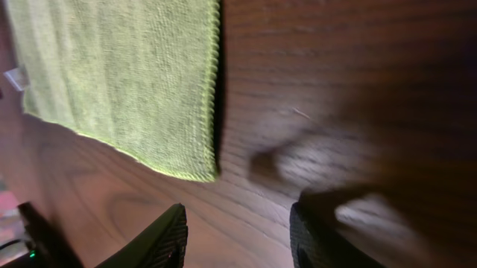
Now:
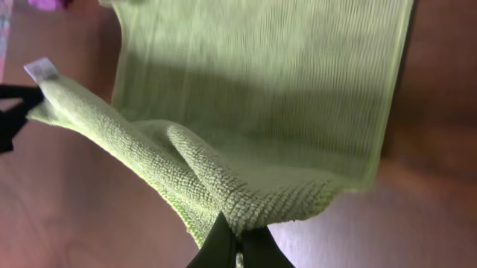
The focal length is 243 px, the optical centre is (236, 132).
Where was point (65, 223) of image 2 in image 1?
[26, 133]
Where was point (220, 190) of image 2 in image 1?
moved
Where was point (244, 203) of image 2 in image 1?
moved
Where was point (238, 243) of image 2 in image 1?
on the gripper
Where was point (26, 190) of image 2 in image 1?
out of view
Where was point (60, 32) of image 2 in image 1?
out of view
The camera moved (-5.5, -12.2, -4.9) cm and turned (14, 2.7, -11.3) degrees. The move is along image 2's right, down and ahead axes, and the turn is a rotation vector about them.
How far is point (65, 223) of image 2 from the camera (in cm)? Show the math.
Same point in image 1: (26, 133)
Lens distortion: small
Corrected for the turn = (26, 133) rotated by (-14, -2.7, 11.3) degrees = (1, 149)
Parallax in y = 149 - 223 = -74 px
Pixels from centre = 149 - 132 = 17 px
Depth = (focal length * move down - pixels from centre * move ahead) / parallax = (243 * (-12.2) - 17 * (-4.9)) / (-74) = (-2964.6 - (-83.3)) / (-74) = -2881.3 / (-74) = 38.9 cm
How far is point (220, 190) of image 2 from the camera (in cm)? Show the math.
Same point in image 1: it moved, so can't triangulate
Estimated depth ≈ 9.2 cm
